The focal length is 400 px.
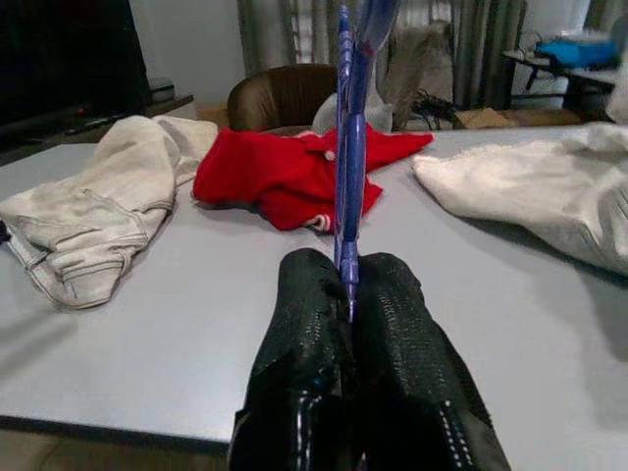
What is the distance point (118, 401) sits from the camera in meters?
0.257

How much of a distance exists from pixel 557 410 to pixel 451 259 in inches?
6.72

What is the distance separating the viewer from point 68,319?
34.1cm

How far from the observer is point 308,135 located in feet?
1.860

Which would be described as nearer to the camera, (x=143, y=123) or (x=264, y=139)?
(x=264, y=139)

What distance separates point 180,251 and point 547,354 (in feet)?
1.161

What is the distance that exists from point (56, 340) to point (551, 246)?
0.454 meters

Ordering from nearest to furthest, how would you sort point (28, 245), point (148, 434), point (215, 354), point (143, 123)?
1. point (148, 434)
2. point (215, 354)
3. point (28, 245)
4. point (143, 123)

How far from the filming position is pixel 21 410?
0.856 feet

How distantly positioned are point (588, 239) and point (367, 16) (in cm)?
35.0

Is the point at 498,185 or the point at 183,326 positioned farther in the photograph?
the point at 498,185

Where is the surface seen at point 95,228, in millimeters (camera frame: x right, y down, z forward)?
(-229, -4, 410)

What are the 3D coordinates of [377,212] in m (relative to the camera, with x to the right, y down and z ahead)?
(0.076, -0.024, 0.487)

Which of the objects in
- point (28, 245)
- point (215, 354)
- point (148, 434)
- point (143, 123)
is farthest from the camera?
point (143, 123)

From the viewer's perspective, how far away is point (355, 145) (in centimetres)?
8.6

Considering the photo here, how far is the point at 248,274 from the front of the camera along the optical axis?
1.259 ft

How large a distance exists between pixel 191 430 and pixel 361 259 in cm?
20.1

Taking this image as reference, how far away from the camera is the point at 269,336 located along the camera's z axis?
68mm

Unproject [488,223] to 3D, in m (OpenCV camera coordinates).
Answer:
(0.193, -0.010, 0.443)

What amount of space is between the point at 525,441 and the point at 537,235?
0.221m

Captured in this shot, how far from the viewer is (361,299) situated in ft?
0.259

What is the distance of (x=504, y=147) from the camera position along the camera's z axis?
1.781 feet

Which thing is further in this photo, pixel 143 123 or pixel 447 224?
pixel 143 123
